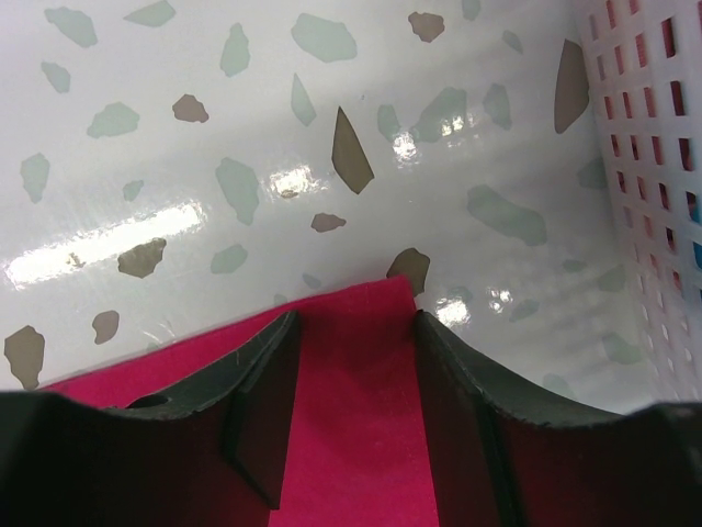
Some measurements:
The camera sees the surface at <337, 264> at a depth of 5.9 inches.
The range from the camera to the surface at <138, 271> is 5.8 inches.
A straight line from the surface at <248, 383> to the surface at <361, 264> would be 2.8 inches long.
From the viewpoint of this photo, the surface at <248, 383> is 3.4 inches away.
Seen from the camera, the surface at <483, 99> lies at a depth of 5.4 inches.
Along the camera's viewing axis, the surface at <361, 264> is 5.9 inches out.
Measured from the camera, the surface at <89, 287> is 5.9 inches away.
